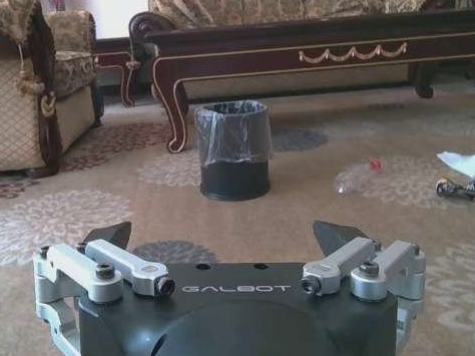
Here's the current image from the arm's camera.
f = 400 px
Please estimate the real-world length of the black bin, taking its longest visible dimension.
approx. 0.311 m
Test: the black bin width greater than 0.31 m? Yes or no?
no
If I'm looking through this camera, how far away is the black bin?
approx. 1.116 m
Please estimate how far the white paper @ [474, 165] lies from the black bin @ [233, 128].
approx. 0.771 m
